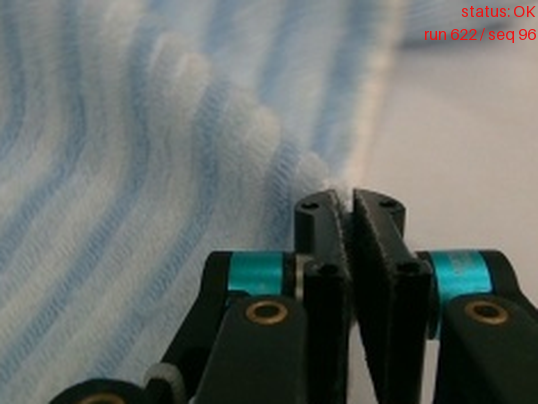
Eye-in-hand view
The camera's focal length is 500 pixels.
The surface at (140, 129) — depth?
0.113 m
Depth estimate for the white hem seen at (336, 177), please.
0.112 m
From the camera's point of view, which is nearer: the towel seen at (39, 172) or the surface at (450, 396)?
the surface at (450, 396)
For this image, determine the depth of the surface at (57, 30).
0.124 m
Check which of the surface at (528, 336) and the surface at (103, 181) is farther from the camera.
the surface at (103, 181)
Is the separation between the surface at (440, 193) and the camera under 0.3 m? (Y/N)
Y
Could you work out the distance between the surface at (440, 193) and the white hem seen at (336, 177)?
0.037 m
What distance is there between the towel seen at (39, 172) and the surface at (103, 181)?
0.015 m
